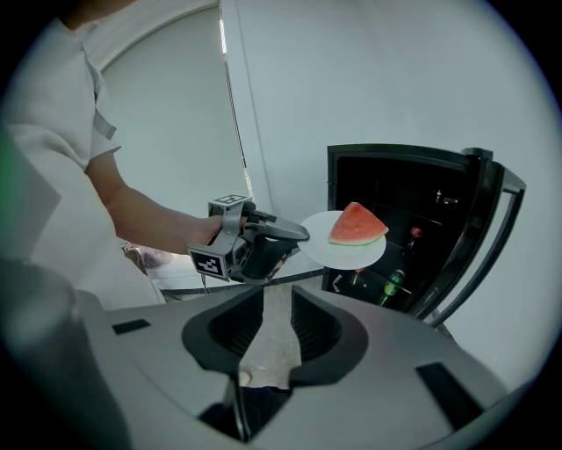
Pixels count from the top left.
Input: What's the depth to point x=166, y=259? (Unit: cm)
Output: Around 105.5 cm.
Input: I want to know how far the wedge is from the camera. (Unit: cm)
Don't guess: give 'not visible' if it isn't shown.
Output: Around 19.3 cm.
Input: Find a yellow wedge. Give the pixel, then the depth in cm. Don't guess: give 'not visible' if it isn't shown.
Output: not visible
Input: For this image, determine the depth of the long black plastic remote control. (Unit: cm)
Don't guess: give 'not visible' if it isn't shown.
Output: not visible
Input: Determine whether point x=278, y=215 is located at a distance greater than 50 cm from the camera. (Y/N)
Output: Y.
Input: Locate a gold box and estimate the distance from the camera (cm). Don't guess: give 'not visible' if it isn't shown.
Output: not visible
